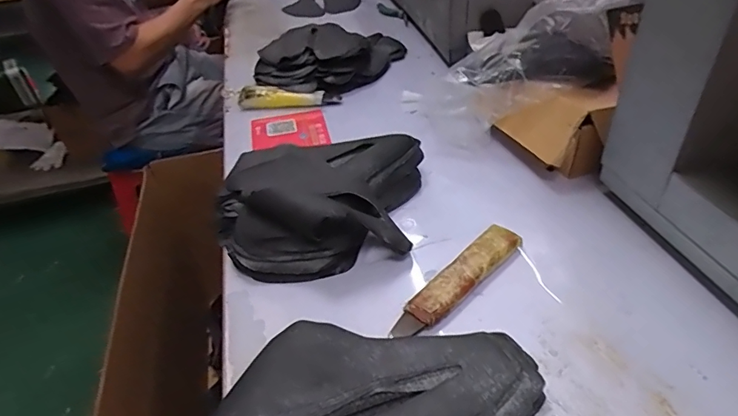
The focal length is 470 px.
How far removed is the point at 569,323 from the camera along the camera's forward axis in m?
0.457

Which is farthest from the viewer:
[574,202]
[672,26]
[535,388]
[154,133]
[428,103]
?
[154,133]

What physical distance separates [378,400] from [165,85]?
3.710 ft

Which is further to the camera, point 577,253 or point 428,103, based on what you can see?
point 428,103

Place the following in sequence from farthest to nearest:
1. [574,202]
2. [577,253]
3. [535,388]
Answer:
[574,202]
[577,253]
[535,388]

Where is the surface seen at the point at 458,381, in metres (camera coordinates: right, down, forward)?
(0.074, 0.142, 0.387)

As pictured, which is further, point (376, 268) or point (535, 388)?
point (376, 268)

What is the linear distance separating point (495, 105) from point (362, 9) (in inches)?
26.79

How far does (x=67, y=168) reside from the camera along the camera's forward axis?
203.4 centimetres

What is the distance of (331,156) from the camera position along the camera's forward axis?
0.614m

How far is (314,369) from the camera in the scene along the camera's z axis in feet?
1.313

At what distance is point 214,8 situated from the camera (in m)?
1.223

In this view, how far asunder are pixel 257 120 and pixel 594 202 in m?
0.542

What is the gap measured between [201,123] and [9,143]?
1251 mm

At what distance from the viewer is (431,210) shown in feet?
2.007

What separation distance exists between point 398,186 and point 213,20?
93.0 cm

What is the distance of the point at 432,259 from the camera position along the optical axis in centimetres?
52.5

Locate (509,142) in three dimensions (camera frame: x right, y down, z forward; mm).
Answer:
(198, -93, 666)

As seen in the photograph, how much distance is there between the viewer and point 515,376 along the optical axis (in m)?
0.383

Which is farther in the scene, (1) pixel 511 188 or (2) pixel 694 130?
(1) pixel 511 188

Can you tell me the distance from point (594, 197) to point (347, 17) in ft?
2.660

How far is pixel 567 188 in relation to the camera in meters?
0.617

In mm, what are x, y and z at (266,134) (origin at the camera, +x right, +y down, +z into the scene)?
(-164, -118, 759)
